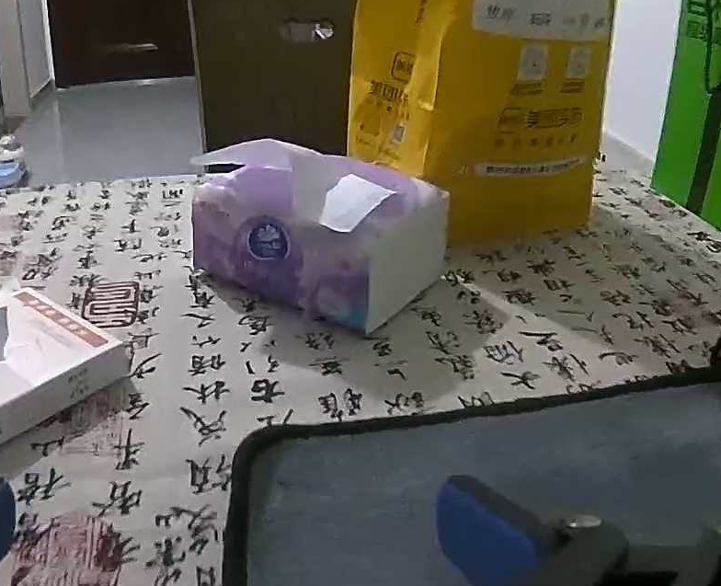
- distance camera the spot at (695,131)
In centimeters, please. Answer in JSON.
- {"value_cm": 59.1}
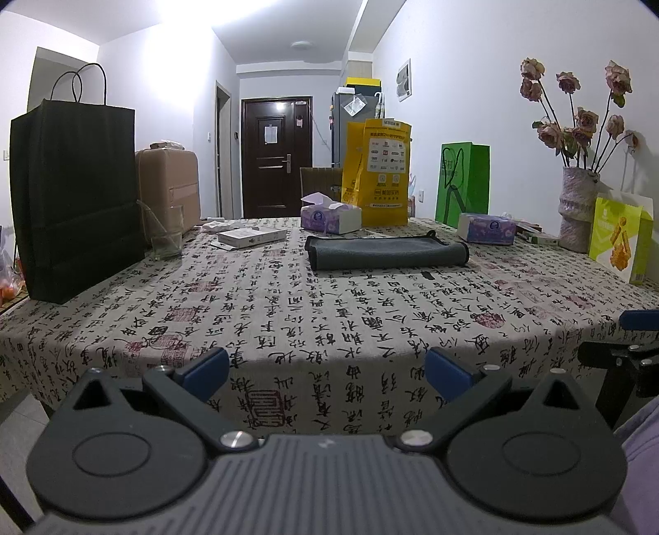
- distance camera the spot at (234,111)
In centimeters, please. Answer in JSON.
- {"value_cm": 420.2}
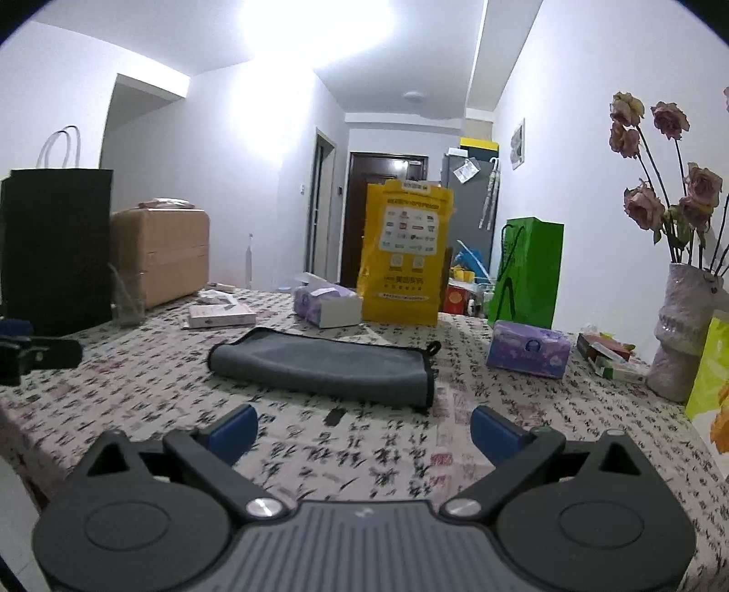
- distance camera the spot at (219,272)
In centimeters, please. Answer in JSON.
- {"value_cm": 308.2}
